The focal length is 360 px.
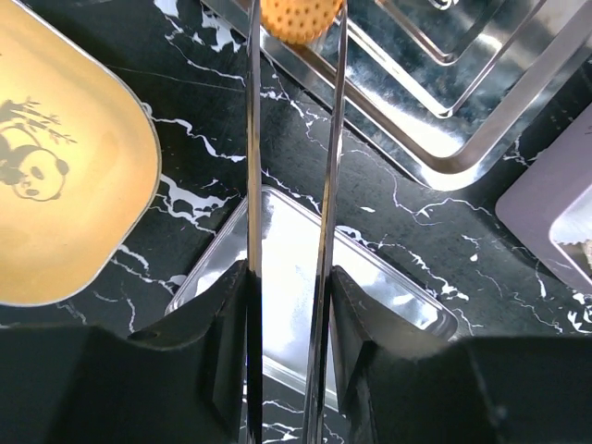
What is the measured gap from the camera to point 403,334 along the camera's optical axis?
0.079m

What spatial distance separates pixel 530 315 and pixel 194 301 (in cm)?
30.2

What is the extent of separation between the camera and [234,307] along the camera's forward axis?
9.9cm

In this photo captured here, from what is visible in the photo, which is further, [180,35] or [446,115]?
[446,115]

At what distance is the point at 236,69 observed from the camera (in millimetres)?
208

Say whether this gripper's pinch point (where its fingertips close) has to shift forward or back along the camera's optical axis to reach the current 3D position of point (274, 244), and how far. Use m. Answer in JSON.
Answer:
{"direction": "forward", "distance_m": 0.095}

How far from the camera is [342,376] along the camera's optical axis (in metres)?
0.110

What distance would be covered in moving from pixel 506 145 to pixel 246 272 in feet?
0.648

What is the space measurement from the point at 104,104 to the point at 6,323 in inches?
6.55

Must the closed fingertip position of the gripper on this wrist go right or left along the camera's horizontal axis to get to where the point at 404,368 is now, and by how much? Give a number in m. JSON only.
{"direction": "right", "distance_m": 0.017}

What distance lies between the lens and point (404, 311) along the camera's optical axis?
0.275m

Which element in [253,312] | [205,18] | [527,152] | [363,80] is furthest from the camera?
[527,152]

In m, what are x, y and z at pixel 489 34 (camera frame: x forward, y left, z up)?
(0.219, -0.118, 0.117)

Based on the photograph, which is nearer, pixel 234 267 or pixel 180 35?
pixel 234 267

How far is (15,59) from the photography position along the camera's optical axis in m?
0.188

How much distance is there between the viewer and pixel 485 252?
0.271m

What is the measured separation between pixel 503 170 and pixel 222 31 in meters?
0.206

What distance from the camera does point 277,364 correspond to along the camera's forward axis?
0.278m

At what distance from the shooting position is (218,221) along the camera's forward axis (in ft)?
0.774

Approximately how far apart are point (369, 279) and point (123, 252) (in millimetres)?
169

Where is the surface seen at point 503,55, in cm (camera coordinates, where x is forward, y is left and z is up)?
(22.4, -13.0, 10.7)

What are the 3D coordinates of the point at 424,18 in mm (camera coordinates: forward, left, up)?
(211, -75, 123)

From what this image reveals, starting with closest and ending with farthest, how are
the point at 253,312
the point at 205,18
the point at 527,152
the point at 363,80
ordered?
the point at 253,312 → the point at 205,18 → the point at 363,80 → the point at 527,152

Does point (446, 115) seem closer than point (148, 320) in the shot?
Yes

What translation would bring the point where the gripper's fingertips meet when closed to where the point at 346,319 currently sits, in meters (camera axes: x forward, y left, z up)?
(-0.046, -0.016, -0.008)

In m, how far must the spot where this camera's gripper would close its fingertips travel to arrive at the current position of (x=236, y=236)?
0.098

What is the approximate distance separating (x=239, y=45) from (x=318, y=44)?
4.6 cm
